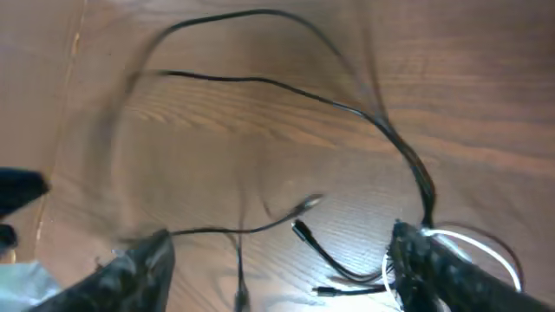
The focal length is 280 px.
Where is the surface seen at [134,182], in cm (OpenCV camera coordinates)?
(-28.2, 5.6, 56.4)

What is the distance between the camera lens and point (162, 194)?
1.671ft

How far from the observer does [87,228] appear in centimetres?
65.6

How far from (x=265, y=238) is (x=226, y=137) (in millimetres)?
164

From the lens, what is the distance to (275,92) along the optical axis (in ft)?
1.294

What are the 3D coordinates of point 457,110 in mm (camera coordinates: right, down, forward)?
(176, -43, 270)

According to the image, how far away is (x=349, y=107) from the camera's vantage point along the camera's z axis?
0.331 m

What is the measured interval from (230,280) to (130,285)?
355mm

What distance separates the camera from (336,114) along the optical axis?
1.112 ft

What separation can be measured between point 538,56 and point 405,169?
14.5 cm

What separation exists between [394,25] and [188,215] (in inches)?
15.71

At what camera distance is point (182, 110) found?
0.505m

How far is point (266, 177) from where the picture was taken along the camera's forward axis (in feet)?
1.267

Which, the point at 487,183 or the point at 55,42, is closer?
the point at 487,183

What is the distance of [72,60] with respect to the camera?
815 millimetres

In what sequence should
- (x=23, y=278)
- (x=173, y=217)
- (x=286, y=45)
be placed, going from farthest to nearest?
(x=23, y=278)
(x=173, y=217)
(x=286, y=45)

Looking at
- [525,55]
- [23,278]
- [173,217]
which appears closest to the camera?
[525,55]

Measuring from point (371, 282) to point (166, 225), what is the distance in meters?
0.355

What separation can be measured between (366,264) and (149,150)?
0.441 m

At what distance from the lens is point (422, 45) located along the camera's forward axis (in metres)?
0.294

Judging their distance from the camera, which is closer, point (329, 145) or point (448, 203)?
point (448, 203)

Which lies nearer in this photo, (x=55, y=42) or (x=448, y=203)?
(x=448, y=203)

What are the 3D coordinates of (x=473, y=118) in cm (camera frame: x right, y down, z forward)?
(18.7, -3.4, 26.2)
